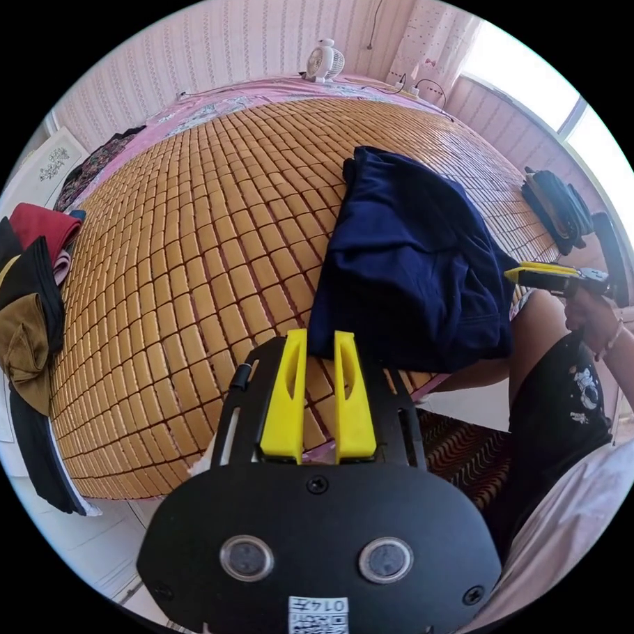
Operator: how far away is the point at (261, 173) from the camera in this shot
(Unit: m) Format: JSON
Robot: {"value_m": 0.274}
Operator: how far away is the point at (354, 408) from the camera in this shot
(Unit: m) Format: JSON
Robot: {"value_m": 0.072}
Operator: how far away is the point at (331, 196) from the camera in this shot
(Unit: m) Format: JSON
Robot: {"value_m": 0.261}
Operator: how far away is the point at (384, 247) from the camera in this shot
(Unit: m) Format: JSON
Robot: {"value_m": 0.204}
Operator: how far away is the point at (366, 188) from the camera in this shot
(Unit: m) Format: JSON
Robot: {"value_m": 0.241}
